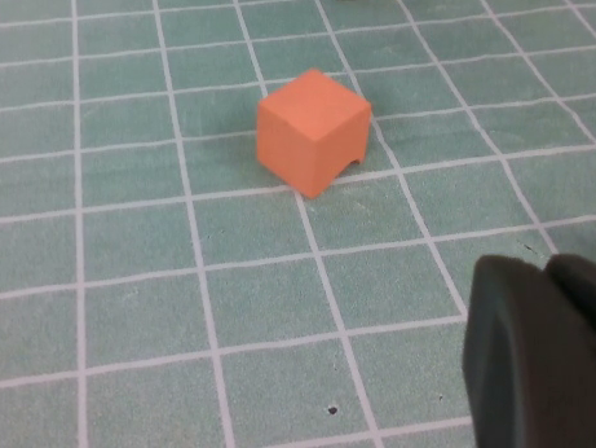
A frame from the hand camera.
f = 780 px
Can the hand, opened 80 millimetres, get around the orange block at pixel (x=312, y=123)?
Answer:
yes
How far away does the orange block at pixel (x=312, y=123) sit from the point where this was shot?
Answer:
Around 0.330 metres.
